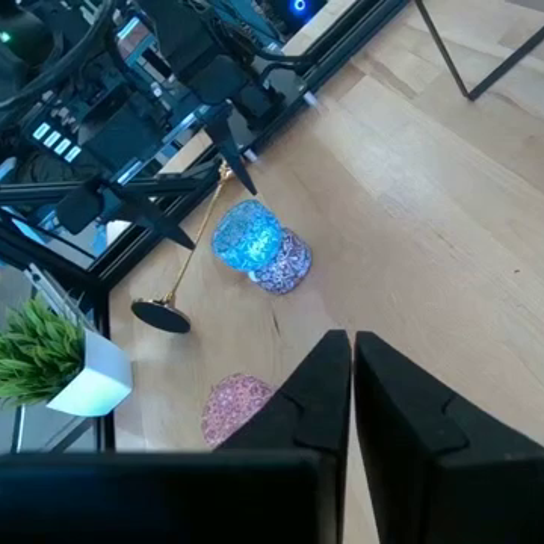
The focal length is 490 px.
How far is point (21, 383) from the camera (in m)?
0.478
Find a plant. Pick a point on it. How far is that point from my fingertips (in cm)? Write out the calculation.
Where the fingertips would meet: pixel (356, 352), depth ≈ 10.9 cm
Plant: pixel (24, 361), depth ≈ 47.5 cm
Forward = object depth - fingertip depth = 47.5 - 10.9 = 36.6 cm
Right of the fingertips ≈ -28.7 cm
Down from the fingertips ≈ 7.2 cm
Distance = sqrt(forward^2 + right^2 + down^2) = sqrt(36.6^2 + (-28.7)^2 + 7.2^2) = 47.1 cm
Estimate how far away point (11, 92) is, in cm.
30.2
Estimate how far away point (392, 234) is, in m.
0.430
